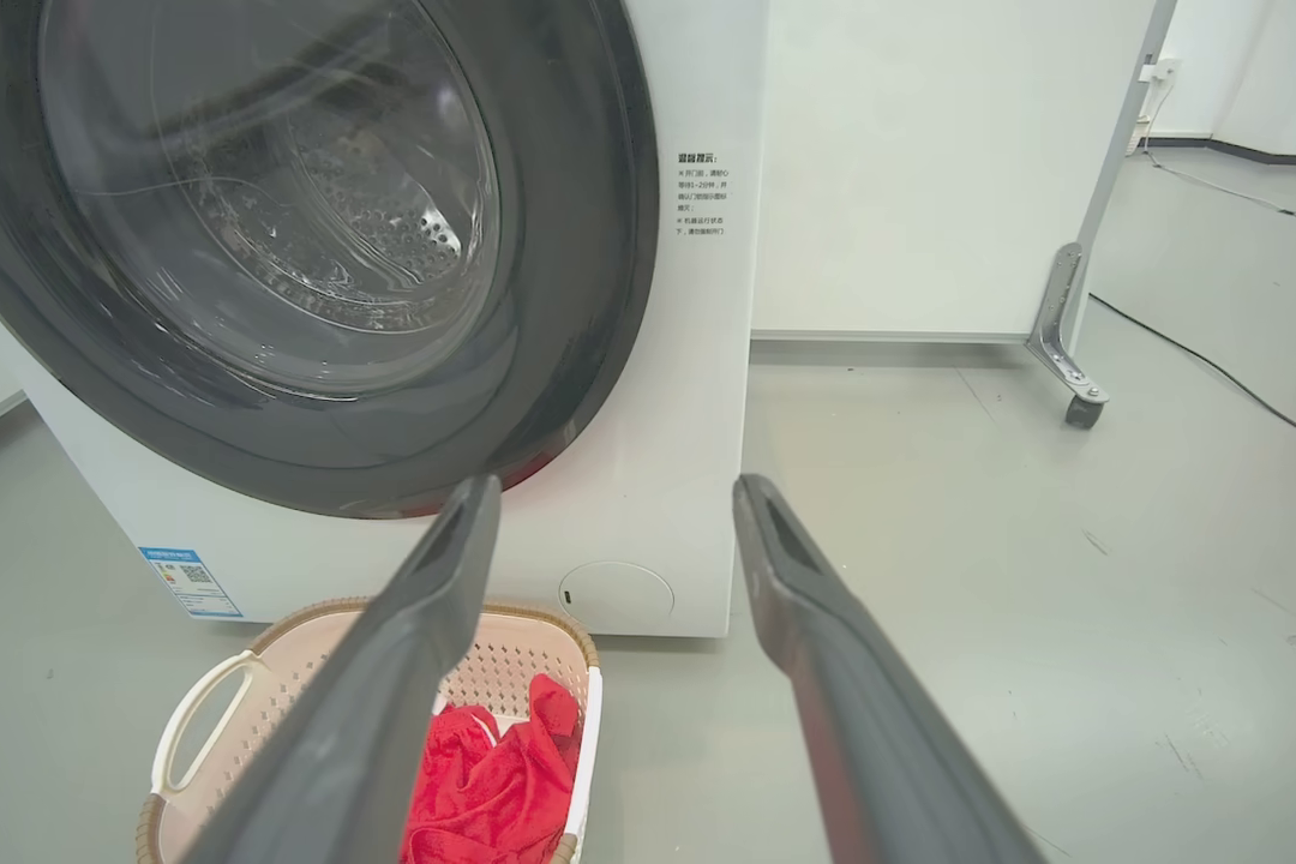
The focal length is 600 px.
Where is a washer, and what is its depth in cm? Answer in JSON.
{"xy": [346, 229], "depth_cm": 43.4}
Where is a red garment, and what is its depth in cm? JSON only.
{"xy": [496, 784], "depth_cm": 46.1}
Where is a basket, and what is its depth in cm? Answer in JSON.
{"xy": [527, 640], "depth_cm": 50.4}
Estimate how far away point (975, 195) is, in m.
0.910
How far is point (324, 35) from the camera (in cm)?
35.0
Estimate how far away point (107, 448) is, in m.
0.538
